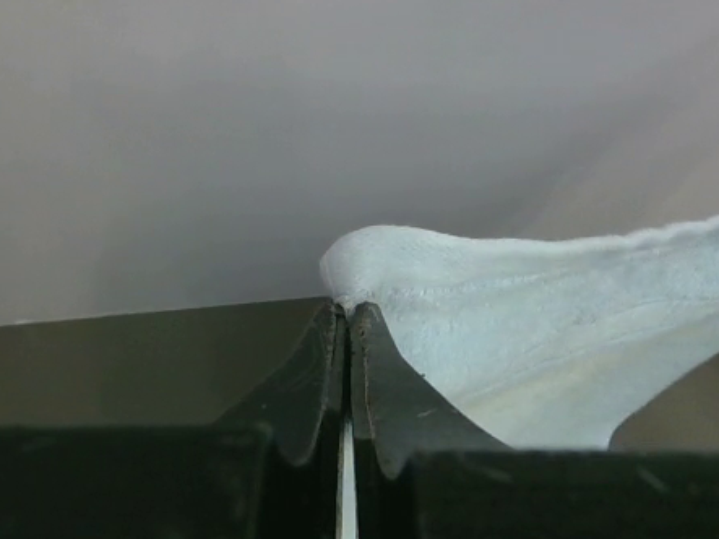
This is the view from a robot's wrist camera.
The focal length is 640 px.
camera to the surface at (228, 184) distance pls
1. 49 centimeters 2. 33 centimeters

2

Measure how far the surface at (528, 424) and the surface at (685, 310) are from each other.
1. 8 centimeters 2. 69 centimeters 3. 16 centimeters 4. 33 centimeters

1

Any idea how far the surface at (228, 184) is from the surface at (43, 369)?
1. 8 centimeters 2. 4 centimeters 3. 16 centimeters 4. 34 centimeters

3

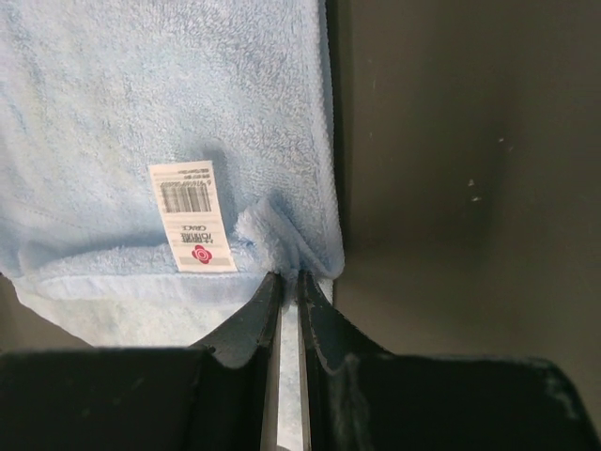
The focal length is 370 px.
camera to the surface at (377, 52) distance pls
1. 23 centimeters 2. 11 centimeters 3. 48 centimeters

2

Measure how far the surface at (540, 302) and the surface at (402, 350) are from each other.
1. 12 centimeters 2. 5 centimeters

2

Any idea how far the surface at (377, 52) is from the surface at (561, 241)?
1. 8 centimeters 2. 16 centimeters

1

